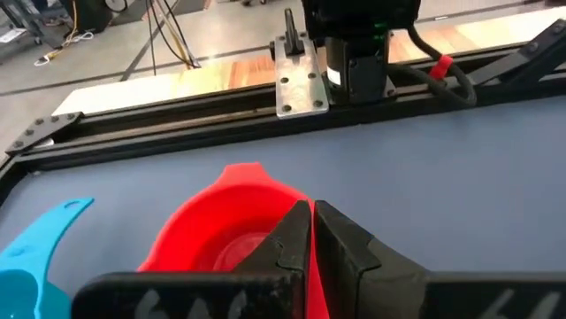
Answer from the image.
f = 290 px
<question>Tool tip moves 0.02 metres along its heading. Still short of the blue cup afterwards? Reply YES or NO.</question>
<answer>YES</answer>
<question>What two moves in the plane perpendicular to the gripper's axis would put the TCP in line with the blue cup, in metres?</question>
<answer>0.179 metres left / 0.090 metres down</answer>
